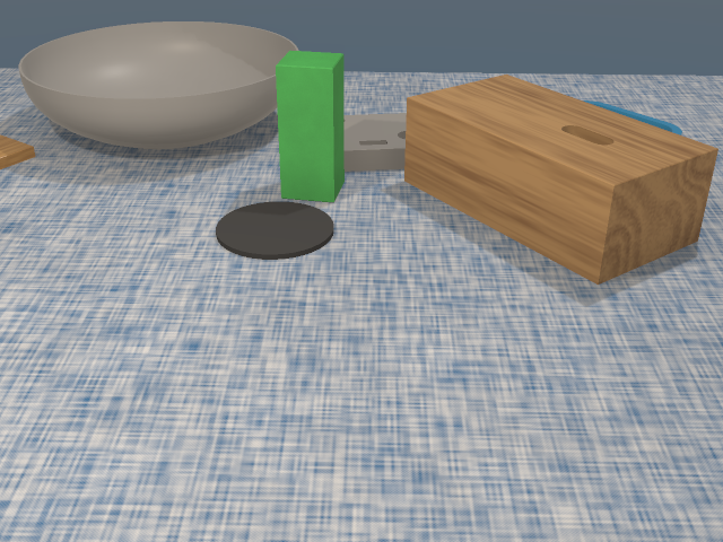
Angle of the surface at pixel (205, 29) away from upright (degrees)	5°
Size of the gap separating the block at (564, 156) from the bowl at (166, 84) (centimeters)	12.9 centimeters
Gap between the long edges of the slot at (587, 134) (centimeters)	1.7 centimeters
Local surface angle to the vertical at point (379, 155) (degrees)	1°
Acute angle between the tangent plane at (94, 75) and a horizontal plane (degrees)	44°
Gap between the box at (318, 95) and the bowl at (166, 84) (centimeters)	5.4 centimeters
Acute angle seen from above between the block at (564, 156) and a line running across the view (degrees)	54°
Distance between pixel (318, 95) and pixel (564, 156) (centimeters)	18.5 centimeters
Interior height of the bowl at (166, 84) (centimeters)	6.4 centimeters
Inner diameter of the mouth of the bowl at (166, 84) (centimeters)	24.6 centimeters
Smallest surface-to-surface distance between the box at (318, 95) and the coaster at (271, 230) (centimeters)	1.2 centimeters
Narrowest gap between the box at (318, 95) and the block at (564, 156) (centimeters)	5.0 centimeters
